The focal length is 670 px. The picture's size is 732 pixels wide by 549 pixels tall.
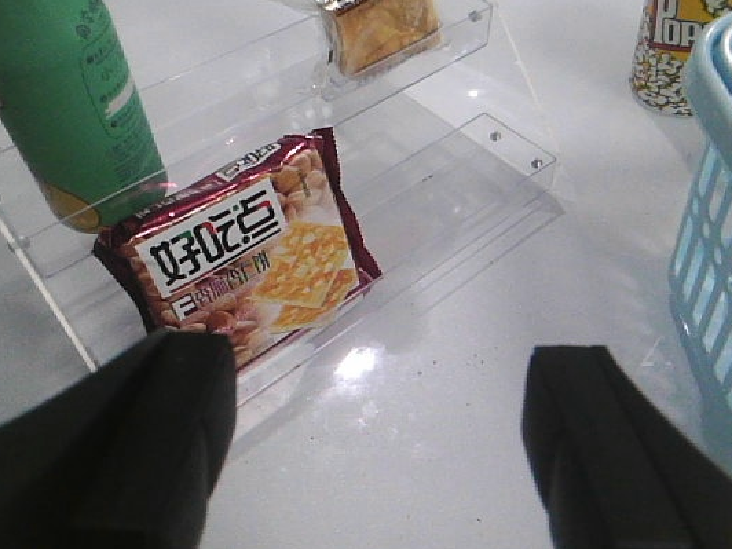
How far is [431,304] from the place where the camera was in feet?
1.530

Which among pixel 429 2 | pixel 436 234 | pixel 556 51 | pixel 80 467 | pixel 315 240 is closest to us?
pixel 80 467

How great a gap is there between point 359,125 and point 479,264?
18.6 centimetres

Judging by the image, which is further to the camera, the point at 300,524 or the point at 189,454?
the point at 300,524

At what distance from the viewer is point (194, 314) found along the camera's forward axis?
1.240 ft

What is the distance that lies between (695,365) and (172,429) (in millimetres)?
400

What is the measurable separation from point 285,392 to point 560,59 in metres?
0.422

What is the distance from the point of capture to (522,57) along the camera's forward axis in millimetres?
644

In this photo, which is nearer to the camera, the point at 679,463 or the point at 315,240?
the point at 679,463

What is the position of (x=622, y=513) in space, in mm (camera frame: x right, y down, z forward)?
(28, 26, 76)

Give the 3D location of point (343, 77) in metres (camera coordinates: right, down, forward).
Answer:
(-0.015, -0.130, 0.440)

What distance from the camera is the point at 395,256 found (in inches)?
19.50

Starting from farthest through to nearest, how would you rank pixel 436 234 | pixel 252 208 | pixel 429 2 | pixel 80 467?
pixel 436 234 → pixel 429 2 → pixel 252 208 → pixel 80 467

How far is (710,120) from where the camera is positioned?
307mm

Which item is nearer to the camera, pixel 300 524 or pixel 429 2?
pixel 300 524

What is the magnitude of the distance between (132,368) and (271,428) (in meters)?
0.329

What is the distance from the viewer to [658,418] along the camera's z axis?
91mm

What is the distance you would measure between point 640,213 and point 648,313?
93 mm

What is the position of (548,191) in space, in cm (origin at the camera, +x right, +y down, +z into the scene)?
(14.5, -6.5, 52.7)

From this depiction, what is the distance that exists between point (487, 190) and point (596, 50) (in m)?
0.227

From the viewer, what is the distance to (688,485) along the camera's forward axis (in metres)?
0.079

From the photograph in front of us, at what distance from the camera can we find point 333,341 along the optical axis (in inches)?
17.81

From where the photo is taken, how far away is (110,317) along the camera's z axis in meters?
0.474
